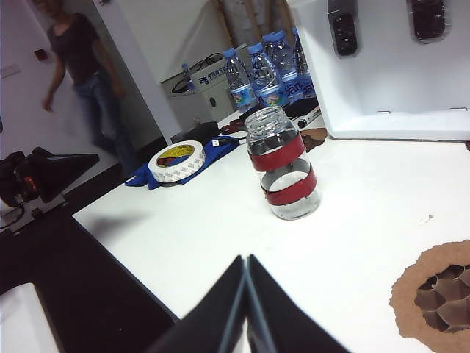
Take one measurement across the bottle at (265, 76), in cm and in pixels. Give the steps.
True size ≈ 6.0 cm
Edges: (252, 81), (277, 72)
Apparent size = √((277 − 252)² + (81 − 72)²) = 27 px
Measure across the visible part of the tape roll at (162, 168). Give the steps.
True size ≈ 11.0 cm
Edges: (152, 173), (203, 150)
Apparent size = √((203 − 152)² + (173 − 150)²) = 56 px
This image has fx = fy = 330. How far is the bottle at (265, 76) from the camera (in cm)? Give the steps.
Distance = focal length × true size / apparent size = 330 × 6.0 / 27 = 73.3 cm
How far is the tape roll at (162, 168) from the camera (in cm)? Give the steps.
Distance = focal length × true size / apparent size = 330 × 11.0 / 56 = 64.8 cm
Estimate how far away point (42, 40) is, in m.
3.523
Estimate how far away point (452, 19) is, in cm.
36.5
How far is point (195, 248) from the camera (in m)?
0.442
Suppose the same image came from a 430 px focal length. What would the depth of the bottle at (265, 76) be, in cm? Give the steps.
Distance = focal length × true size / apparent size = 430 × 6.0 / 27 = 95.6 cm
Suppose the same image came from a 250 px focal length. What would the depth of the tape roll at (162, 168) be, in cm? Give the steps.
Distance = focal length × true size / apparent size = 250 × 11.0 / 56 = 49.1 cm
